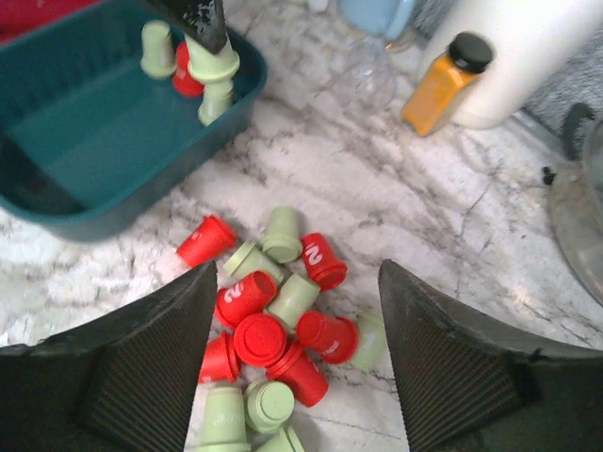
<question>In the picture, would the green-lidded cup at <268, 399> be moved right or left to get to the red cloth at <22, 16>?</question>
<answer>Left</answer>
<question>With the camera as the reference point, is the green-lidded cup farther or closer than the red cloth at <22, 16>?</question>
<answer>Closer</answer>
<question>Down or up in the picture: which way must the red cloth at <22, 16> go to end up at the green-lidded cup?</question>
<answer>Down</answer>
